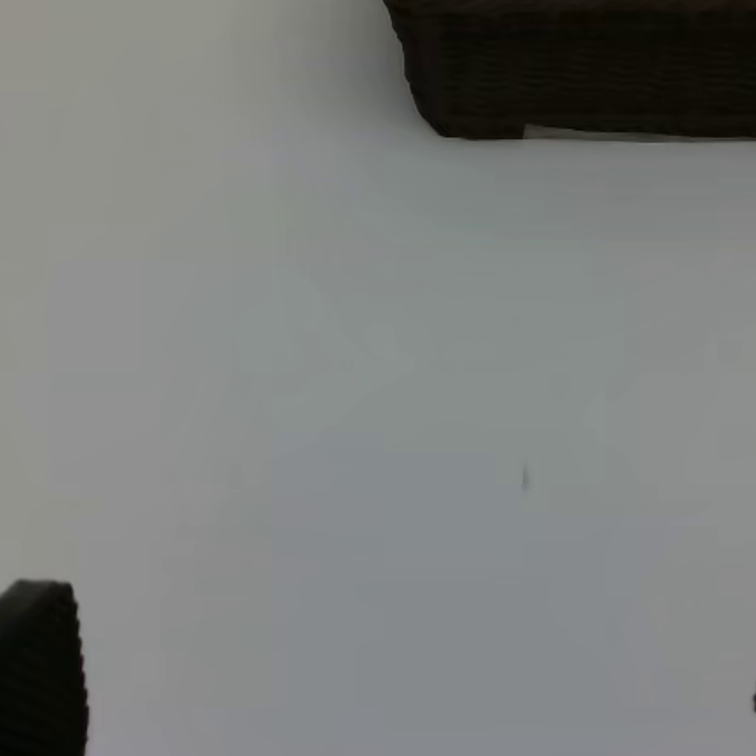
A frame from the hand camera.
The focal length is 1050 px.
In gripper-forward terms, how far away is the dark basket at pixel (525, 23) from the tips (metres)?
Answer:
0.372 m
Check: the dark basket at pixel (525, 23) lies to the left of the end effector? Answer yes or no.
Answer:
no
